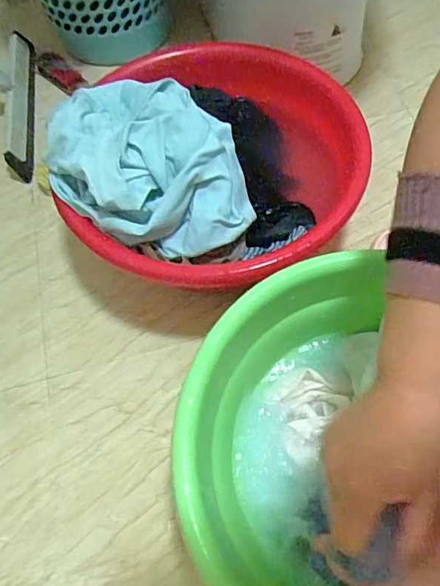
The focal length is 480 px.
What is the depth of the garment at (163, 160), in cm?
52.4
